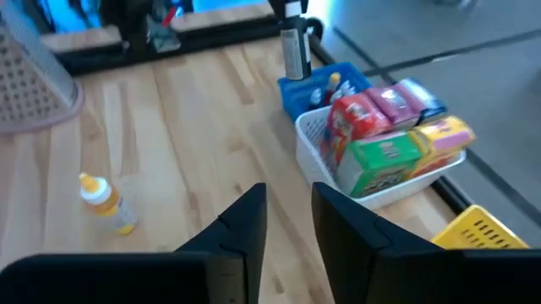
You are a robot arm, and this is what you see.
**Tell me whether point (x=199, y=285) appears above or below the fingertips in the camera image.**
Below.

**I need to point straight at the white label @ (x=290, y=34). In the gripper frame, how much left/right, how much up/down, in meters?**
Right 0.016 m, up 0.071 m.

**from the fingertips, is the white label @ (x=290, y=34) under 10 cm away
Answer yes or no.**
No.

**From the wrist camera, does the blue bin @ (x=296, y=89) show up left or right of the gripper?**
Right.

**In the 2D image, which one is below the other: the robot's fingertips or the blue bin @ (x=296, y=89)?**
The robot's fingertips.

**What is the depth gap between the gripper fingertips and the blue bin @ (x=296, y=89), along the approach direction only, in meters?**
0.414 m.

